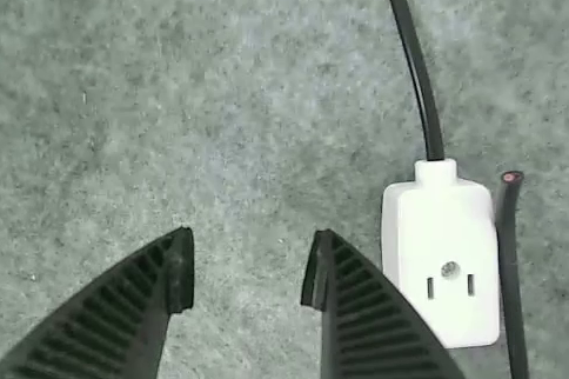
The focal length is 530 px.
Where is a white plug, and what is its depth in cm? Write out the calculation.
Position in the image: (439, 238)
Endpoints: (382, 257), (497, 251)
Size in the image = √((497 - 382)² + (257 - 251)²) = 115 px
Physical size ≈ 3.4 cm
Depth = focal length · physical size / size in the image = 530 · 3.4 / 115 = 15.7 cm
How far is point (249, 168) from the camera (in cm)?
17.3
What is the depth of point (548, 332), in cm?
18.5
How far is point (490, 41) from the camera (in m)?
0.172
